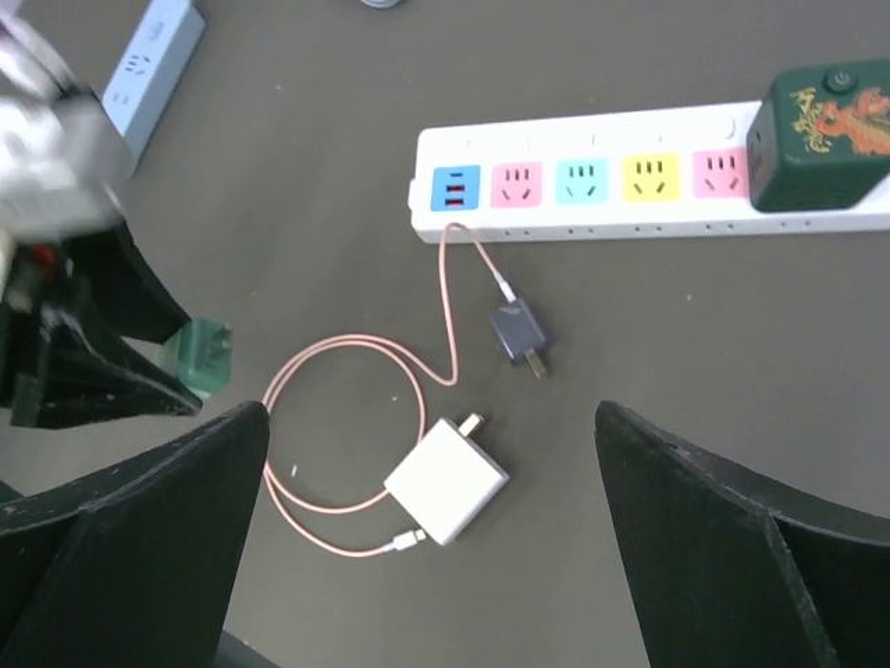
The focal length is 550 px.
**Question:** To back the gripper away from the white power strip located at x=662, y=173 along the image's horizontal axis, should it move left or right?
**Answer:** left

**Question:** right or left: where does the white power strip located at x=662, y=173 have to go to get to the white charger located at x=447, y=479?
**Answer:** left

**Question:** To put the white charger located at x=447, y=479 at the white power strip located at x=662, y=173, which way in the frame must it move? Answer with up or down.
**Answer:** up

